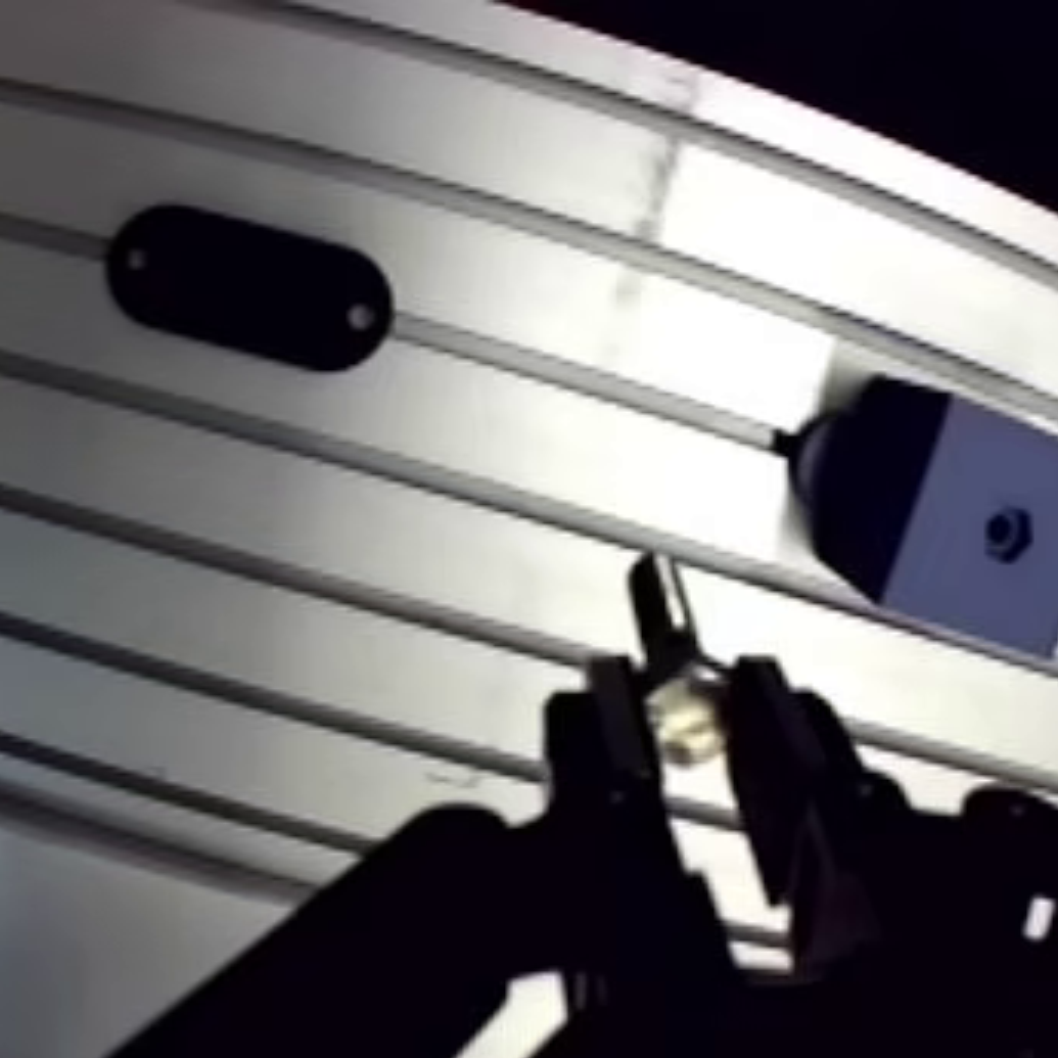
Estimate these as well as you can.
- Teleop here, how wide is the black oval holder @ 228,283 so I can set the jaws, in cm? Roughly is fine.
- 4 centimeters
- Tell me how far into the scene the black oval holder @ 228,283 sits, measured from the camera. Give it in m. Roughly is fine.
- 0.39 meters
